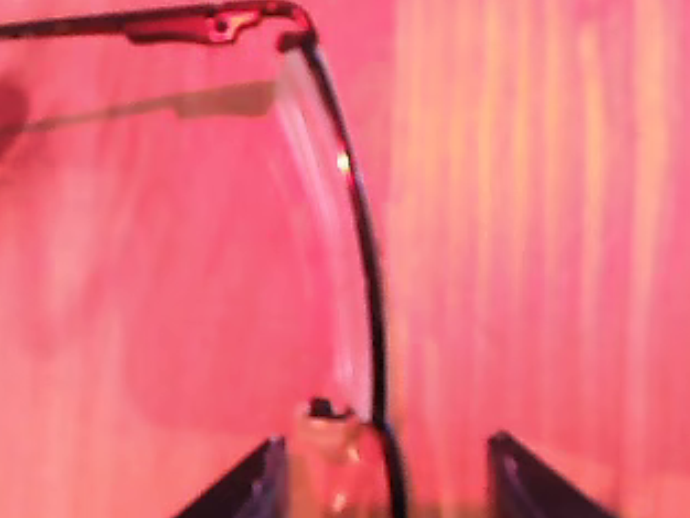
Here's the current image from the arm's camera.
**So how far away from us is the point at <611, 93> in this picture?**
~15 centimetres.

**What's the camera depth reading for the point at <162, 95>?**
~16 centimetres.

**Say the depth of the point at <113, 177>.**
~16 centimetres.

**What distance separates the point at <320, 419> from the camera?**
~15 centimetres.

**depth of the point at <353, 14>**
~15 centimetres.

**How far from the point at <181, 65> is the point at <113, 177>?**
~2 centimetres.

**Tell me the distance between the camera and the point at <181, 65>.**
~15 centimetres.

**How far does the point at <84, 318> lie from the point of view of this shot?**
~15 centimetres.

